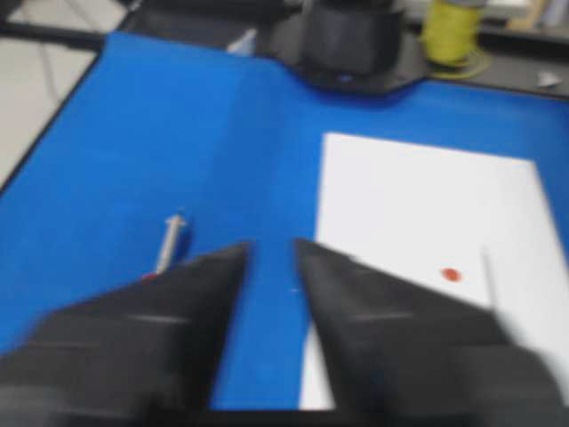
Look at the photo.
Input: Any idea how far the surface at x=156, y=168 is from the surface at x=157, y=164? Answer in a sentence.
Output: That's roughly 0.8 centimeters.
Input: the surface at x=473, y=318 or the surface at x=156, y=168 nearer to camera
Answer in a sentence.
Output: The surface at x=473, y=318 is in front.
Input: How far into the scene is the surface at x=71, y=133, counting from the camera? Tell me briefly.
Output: Maybe 60.5 centimeters.
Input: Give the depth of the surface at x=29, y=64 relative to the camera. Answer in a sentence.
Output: Its depth is about 70.7 centimeters.
